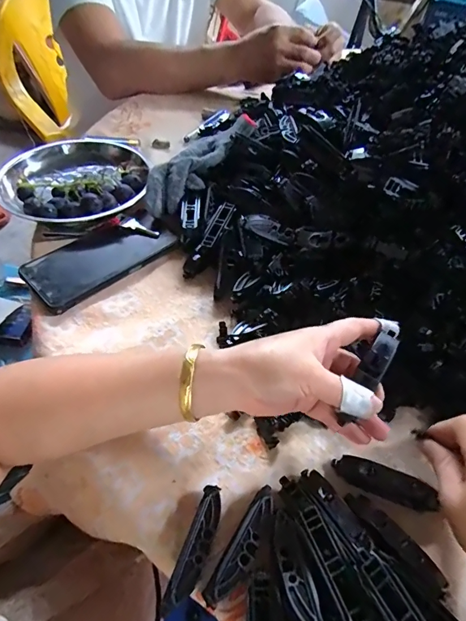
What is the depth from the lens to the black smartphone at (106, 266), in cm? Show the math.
Opposite edges: (33, 293), (158, 222)
Real size across the line of sight ≈ 15.7 cm
Size in pixels = √((158 - 33)² + (293 - 222)²) = 144 px
Focal length ≈ 400 px
Depth = focal length × real size / size in pixels = 400 × 15.7 / 144 = 43.6 cm
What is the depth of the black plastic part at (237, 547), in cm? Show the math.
Opposite edges: (271, 488), (208, 605)
Real size across the line of sight ≈ 9.2 cm
Size in pixels = √((271 - 208)² + (605 - 488)²) = 133 px
Depth = focal length × real size / size in pixels = 400 × 9.2 / 133 = 27.7 cm
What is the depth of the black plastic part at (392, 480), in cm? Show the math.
Opposite edges: (331, 462), (439, 503)
Real size across the line of sight ≈ 8.9 cm
Size in pixels = √((439 - 331)² + (503 - 462)²) = 116 px
Depth = focal length × real size / size in pixels = 400 × 8.9 / 116 = 30.7 cm
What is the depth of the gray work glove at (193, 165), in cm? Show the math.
Opposite edges: (146, 207), (251, 119)
Real size across the line of sight ≈ 16.6 cm
Size in pixels = √((251 - 146)² + (207 - 119)²) = 137 px
Depth = focal length × real size / size in pixels = 400 × 16.6 / 137 = 48.5 cm
